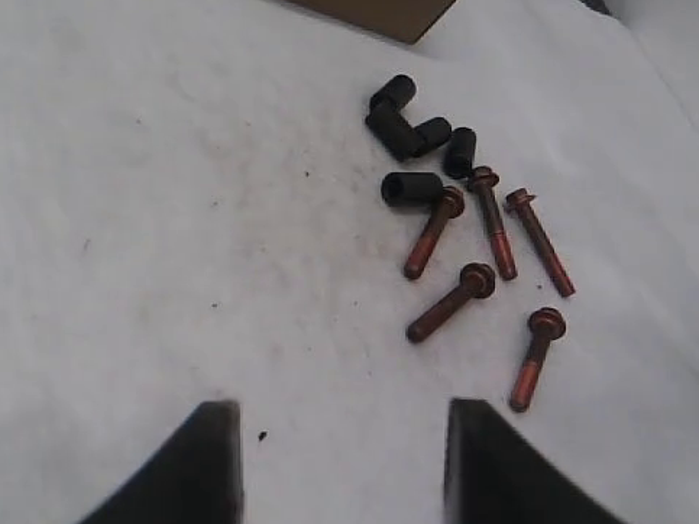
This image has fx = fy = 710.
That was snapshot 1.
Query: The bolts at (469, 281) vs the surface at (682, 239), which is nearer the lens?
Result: bolts at (469, 281)
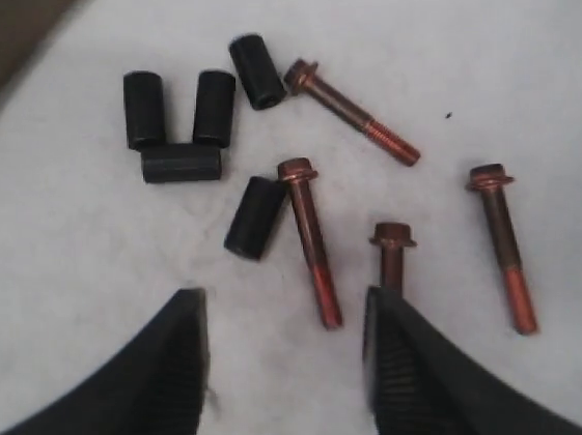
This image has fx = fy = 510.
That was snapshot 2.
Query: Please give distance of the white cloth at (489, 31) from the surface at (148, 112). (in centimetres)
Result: 16.0
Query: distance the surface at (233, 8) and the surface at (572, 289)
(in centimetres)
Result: 19.5
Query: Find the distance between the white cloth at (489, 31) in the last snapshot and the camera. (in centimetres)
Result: 23.8
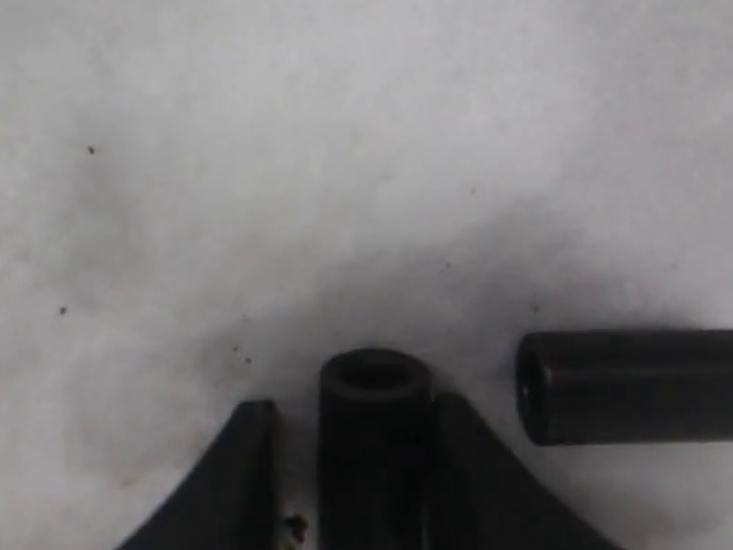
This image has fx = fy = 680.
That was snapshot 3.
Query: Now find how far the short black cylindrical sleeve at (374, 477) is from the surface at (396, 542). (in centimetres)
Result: 1.3
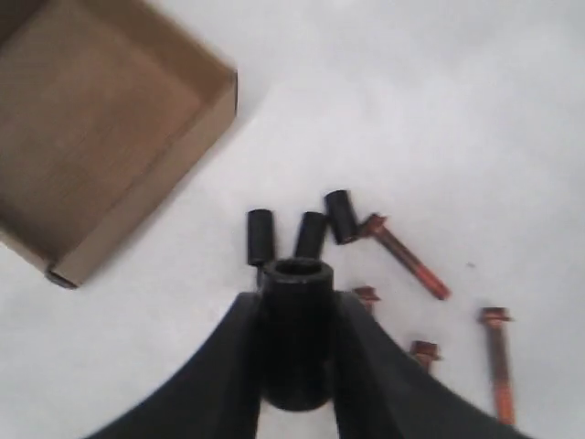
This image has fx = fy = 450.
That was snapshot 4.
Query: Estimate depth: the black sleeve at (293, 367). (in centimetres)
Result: 10.6
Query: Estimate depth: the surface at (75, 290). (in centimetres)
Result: 23.4
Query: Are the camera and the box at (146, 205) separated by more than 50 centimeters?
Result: No.
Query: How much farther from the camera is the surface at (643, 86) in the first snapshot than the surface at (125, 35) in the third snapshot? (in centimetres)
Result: 70.2
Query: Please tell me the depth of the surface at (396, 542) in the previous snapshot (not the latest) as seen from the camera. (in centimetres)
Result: 11.0
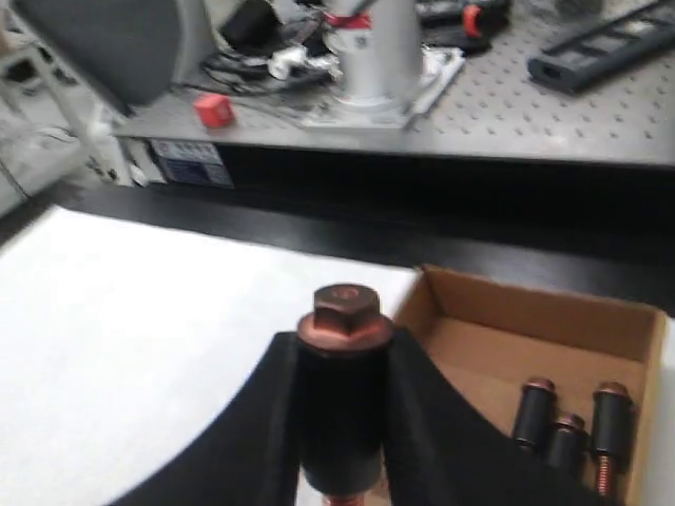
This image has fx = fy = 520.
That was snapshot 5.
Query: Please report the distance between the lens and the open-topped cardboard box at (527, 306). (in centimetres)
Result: 35.2
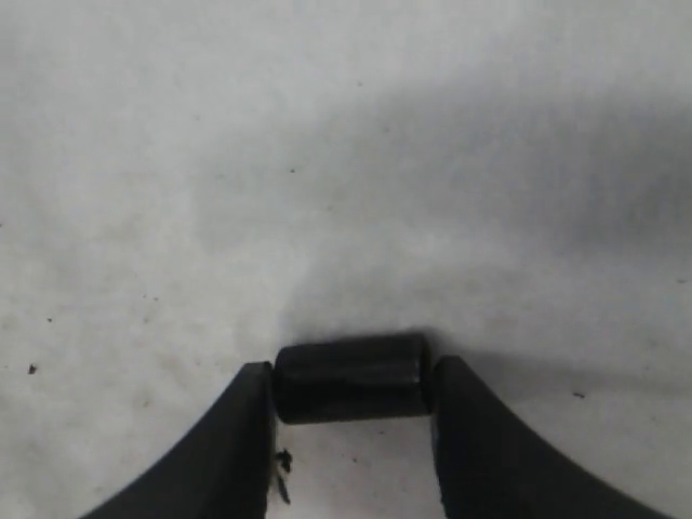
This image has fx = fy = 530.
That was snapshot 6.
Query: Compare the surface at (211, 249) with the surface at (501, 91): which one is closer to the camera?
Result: surface at (501, 91)
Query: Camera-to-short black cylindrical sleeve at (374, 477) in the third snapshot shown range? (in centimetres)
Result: 10.5
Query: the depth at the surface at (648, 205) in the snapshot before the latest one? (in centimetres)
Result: 41.0
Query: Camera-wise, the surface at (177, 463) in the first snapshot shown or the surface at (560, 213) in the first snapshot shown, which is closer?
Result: surface at (177, 463) in the first snapshot shown
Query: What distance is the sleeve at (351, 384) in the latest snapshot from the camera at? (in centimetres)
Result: 11.3
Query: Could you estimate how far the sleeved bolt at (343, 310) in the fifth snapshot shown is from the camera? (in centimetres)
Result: 9.9
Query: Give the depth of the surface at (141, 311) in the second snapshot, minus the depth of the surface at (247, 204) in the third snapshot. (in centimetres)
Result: 11.0
